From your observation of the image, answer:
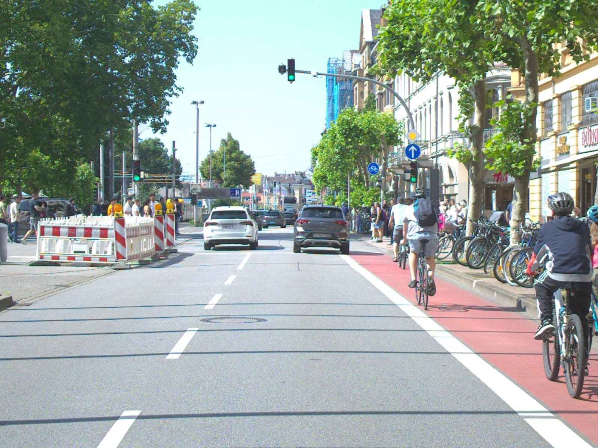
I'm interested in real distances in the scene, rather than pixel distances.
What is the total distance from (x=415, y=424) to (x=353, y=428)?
0.47 meters

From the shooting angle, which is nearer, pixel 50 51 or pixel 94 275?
pixel 94 275

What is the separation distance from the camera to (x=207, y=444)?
318 inches

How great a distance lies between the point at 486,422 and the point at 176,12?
2130 inches

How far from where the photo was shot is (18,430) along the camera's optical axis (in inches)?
338

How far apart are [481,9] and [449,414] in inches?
641

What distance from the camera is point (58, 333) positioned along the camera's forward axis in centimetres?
1493

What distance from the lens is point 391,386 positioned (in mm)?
10571

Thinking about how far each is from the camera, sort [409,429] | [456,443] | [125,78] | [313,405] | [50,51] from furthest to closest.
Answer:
[125,78], [50,51], [313,405], [409,429], [456,443]

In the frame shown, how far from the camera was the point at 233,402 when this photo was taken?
9.73 m

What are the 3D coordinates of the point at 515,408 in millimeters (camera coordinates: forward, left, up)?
(9603, -1623, -1375)

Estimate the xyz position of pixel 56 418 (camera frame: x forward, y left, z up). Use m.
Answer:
(9.00, 1.70, -1.36)

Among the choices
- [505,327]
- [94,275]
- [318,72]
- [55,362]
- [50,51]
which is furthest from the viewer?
[50,51]

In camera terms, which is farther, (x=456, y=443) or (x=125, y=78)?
(x=125, y=78)

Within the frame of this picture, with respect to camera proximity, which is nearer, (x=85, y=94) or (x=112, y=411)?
(x=112, y=411)

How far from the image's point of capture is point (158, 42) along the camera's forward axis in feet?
202

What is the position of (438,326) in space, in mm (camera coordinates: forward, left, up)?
(15980, -1738, -1278)

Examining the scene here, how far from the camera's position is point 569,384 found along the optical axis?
10796mm

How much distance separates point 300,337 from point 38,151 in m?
54.6

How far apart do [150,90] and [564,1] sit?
44.0 m

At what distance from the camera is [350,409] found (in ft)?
30.7

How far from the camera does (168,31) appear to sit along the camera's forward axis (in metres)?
60.5

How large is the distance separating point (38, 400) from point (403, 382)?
3084 mm
